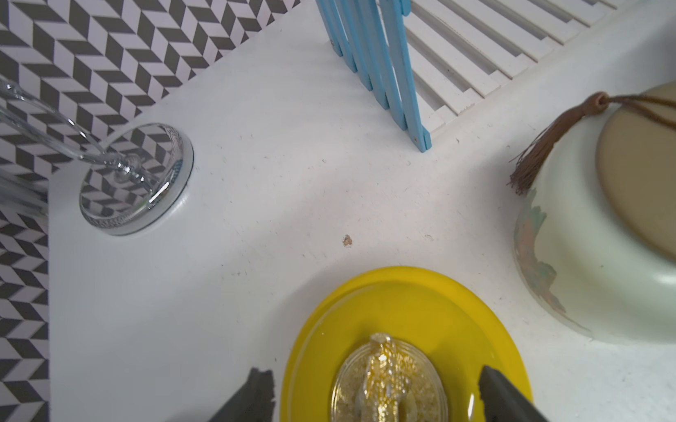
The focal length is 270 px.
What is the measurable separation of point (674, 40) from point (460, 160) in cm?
22.9

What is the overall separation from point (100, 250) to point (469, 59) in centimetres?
48.3

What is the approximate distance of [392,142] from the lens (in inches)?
11.39

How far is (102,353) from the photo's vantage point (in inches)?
11.74

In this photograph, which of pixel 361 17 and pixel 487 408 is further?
pixel 361 17

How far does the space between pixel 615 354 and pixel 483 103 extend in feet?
0.74

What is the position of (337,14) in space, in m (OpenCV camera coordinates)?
(0.002, -0.193, 0.297)

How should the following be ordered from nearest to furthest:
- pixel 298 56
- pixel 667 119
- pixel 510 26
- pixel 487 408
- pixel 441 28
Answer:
pixel 487 408, pixel 667 119, pixel 510 26, pixel 441 28, pixel 298 56

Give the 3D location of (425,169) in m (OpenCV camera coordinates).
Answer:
(0.088, -0.037, 0.264)

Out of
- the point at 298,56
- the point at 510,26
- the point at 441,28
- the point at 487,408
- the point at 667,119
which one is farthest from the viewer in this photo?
the point at 298,56

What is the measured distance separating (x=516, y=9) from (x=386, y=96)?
0.591 ft

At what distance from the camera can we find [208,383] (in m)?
0.25

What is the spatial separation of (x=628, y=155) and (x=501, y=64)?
193 mm

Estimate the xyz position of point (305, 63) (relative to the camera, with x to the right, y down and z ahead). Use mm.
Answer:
(-40, -188, 387)

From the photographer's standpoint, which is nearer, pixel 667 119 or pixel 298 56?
pixel 667 119

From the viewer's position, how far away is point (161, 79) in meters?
0.45

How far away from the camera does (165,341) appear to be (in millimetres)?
281

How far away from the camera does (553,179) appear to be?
14.8 cm

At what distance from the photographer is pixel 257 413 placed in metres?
0.08

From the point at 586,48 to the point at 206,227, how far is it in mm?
438

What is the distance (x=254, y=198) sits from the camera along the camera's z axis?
31.7 centimetres

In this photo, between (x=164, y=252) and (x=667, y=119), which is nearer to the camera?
(x=667, y=119)

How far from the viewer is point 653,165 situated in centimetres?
11.2
